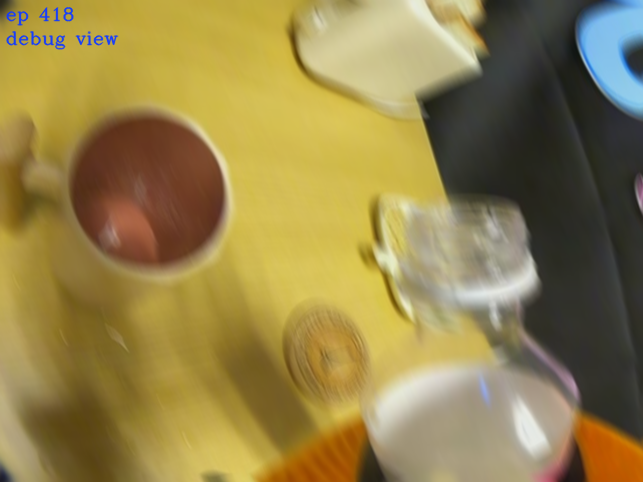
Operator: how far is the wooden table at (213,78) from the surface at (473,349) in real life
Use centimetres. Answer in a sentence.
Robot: I'd say 36.9 centimetres.
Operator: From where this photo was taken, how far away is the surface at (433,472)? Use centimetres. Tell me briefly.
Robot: Approximately 7.8 centimetres.
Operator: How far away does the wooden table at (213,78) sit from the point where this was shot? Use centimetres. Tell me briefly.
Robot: Maybe 34.2 centimetres.
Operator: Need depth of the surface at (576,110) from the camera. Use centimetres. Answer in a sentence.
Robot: It's about 51.8 centimetres away.
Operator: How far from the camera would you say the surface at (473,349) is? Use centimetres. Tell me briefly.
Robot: 8.2 centimetres.
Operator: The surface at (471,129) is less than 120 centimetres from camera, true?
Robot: Yes
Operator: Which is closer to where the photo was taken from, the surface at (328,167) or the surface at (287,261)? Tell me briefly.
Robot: the surface at (287,261)
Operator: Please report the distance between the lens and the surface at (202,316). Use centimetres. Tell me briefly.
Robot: Maybe 25.6 centimetres.
